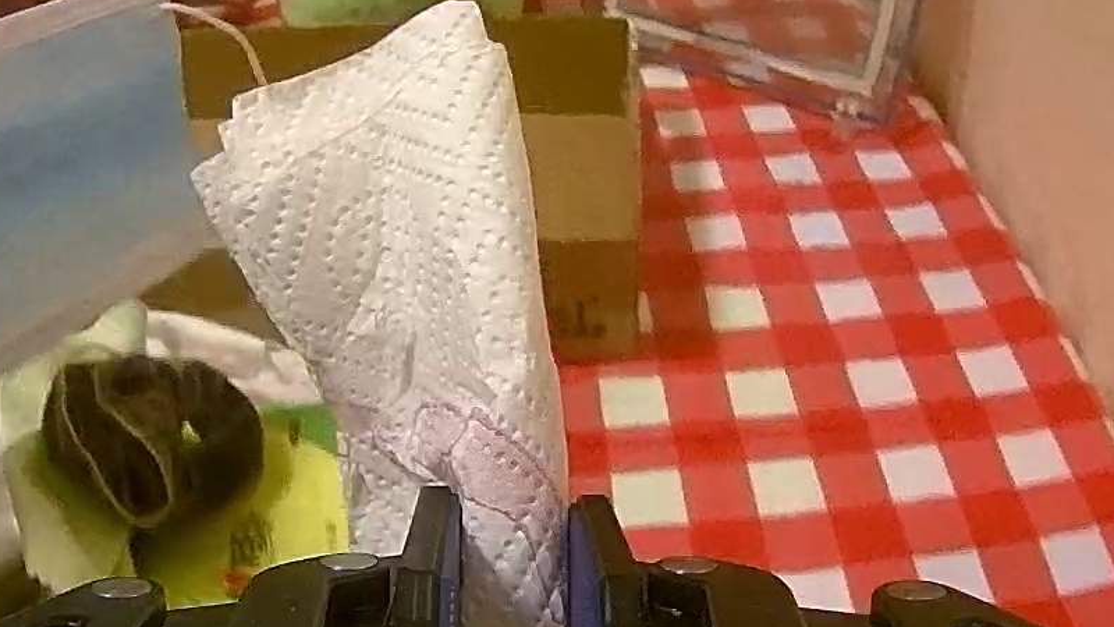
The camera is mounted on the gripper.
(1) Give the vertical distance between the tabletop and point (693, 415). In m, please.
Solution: 0.00 m.
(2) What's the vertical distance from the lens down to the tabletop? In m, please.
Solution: 0.31 m.
